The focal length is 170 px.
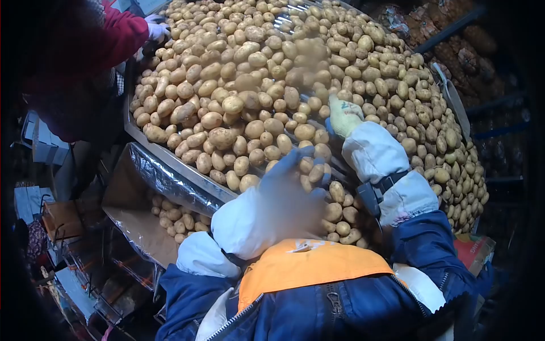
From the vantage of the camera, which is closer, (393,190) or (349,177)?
(393,190)

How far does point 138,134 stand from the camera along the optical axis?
0.383 m

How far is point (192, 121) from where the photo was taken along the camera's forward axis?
0.421m

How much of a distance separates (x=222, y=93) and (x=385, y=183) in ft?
1.377

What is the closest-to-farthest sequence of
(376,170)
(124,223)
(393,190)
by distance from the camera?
1. (393,190)
2. (376,170)
3. (124,223)

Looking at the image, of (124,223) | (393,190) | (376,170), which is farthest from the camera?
(124,223)

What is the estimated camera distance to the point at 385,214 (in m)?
0.277

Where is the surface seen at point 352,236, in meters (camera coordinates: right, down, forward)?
(0.221, 0.191, 0.421)

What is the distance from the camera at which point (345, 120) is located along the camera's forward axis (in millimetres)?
366

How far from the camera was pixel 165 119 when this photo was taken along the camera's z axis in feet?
1.374

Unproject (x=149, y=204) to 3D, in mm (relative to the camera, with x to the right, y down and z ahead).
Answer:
(-528, 159, 597)

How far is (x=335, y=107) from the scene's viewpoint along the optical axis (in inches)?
15.29

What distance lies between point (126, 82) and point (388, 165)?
80.5 cm

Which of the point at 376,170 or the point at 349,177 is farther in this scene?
the point at 349,177

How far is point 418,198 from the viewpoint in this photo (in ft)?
0.687

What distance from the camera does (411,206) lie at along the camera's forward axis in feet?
0.706

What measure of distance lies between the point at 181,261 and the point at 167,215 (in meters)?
0.426

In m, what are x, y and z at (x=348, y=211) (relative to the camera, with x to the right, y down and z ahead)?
(0.204, 0.118, 0.429)

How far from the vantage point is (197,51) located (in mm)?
401

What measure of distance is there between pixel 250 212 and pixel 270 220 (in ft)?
0.145

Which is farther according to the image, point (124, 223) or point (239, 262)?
point (124, 223)

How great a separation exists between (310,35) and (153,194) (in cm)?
90.3

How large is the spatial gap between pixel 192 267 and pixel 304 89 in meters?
0.519
